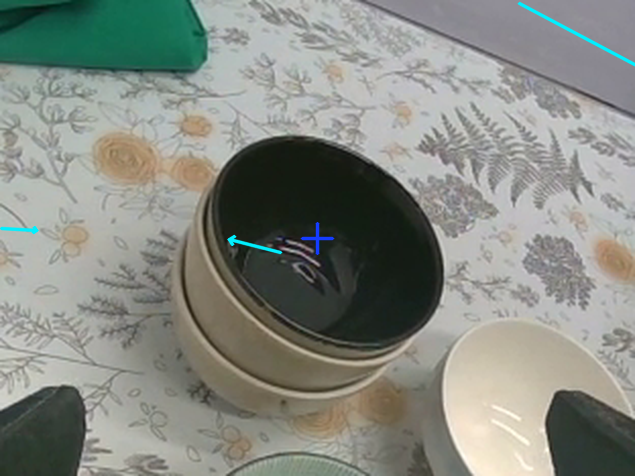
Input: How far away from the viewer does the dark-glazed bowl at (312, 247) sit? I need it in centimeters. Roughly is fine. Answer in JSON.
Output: {"result_cm": 40}
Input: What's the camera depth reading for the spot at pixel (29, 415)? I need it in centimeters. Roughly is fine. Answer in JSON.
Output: {"result_cm": 12}
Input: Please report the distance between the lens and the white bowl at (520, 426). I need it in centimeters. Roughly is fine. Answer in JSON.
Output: {"result_cm": 43}
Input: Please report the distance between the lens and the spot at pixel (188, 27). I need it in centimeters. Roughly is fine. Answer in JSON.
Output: {"result_cm": 52}
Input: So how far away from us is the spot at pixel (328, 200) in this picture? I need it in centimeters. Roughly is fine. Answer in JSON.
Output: {"result_cm": 39}
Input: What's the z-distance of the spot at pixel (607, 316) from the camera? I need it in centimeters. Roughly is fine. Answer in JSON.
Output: {"result_cm": 55}
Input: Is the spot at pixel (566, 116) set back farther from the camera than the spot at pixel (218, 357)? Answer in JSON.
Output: {"result": true}
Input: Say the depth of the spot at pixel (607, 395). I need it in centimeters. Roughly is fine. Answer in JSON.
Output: {"result_cm": 42}
